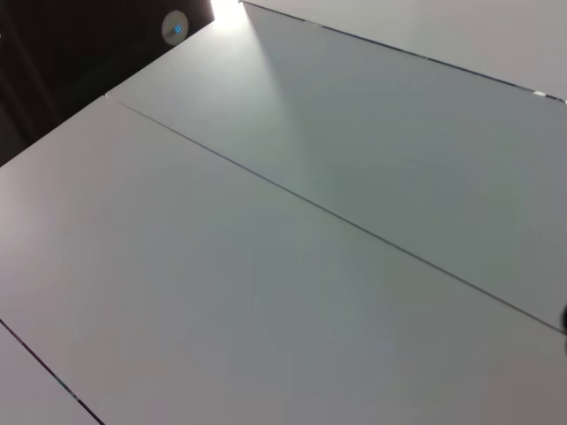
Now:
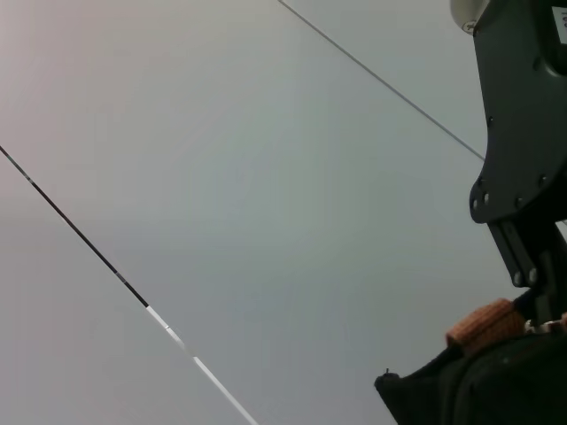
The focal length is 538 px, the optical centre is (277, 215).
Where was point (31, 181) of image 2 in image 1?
[92, 415]
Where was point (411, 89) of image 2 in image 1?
[454, 264]
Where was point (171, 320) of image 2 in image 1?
out of view
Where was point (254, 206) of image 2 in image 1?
[320, 410]
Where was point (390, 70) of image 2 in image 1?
[428, 248]
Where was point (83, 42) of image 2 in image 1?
[136, 267]
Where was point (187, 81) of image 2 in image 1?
[235, 288]
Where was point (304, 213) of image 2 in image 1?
[374, 411]
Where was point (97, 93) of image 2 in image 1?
[151, 313]
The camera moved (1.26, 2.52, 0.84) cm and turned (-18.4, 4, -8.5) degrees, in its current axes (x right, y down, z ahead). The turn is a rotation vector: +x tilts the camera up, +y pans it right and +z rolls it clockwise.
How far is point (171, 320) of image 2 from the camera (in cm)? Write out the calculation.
Match in image 1: out of view, so can't triangulate
Depth by eye: about 53.8 cm
